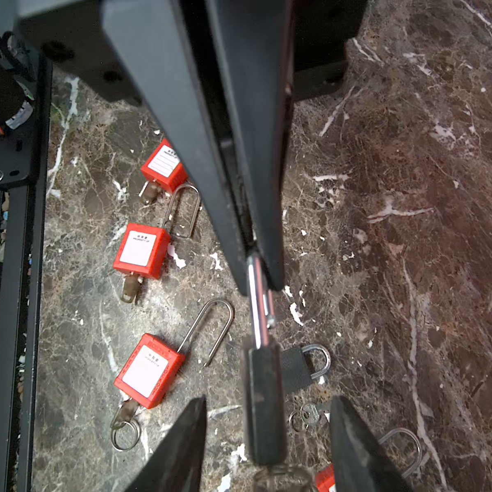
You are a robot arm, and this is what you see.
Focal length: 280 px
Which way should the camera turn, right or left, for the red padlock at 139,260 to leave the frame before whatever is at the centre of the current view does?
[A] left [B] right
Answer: [B] right
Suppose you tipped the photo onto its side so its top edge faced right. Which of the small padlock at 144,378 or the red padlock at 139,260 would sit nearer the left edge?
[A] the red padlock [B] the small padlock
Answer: [B] the small padlock
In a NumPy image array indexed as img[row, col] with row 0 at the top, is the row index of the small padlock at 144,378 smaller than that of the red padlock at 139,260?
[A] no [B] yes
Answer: [A] no
